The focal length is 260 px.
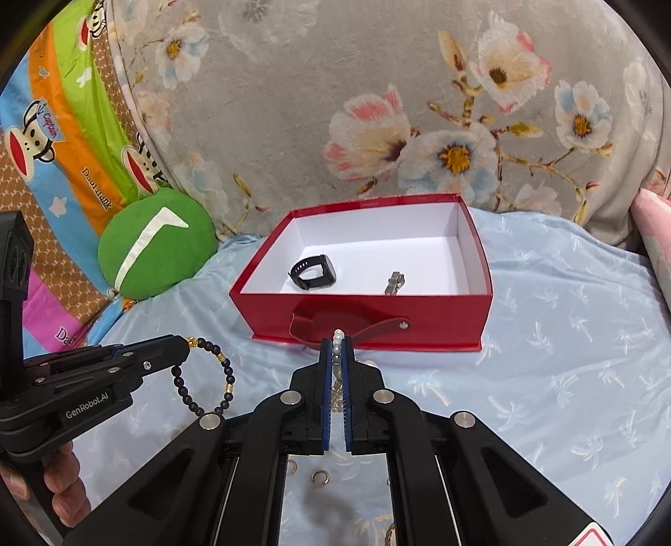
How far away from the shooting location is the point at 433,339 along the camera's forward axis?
11.44 inches

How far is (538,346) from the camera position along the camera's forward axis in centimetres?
25.6

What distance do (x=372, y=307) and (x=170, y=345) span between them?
19.8 centimetres

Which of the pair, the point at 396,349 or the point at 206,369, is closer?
the point at 396,349

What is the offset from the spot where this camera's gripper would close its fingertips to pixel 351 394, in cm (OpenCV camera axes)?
(0.4, 0.1, -4.6)

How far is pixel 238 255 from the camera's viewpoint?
0.552m

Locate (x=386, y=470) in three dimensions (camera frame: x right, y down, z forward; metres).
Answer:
(0.046, 0.176, 0.194)

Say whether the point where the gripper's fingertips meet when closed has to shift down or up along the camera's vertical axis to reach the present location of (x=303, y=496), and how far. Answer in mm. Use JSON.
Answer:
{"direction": "down", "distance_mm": 164}

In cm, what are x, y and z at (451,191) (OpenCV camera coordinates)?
(23.7, -18.9, 48.1)

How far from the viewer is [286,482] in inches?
7.70

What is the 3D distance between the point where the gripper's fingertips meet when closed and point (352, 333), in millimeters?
187

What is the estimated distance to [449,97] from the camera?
0.340 metres

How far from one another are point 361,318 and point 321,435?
228 mm

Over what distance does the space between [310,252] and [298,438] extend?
18.99 inches

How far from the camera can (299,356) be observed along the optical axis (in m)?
0.334

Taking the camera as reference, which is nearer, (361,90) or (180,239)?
(361,90)

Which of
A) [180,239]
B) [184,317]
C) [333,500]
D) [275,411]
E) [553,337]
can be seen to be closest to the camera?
[275,411]

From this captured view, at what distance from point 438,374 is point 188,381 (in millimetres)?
342

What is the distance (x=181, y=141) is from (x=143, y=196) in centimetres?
23.1

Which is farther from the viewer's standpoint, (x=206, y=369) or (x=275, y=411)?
(x=206, y=369)

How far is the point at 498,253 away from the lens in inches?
15.54

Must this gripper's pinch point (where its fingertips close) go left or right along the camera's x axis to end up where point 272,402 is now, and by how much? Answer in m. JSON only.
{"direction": "left", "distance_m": 0.021}

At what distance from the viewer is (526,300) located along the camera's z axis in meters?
0.324

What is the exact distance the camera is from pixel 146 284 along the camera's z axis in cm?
54.5

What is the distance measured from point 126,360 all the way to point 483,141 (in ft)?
1.875

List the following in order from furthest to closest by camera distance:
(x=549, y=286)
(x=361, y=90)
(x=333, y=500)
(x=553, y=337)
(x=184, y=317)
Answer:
(x=184, y=317), (x=361, y=90), (x=549, y=286), (x=553, y=337), (x=333, y=500)

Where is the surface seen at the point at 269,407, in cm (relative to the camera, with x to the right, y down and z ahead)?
(-2.1, 3.8, 7.2)
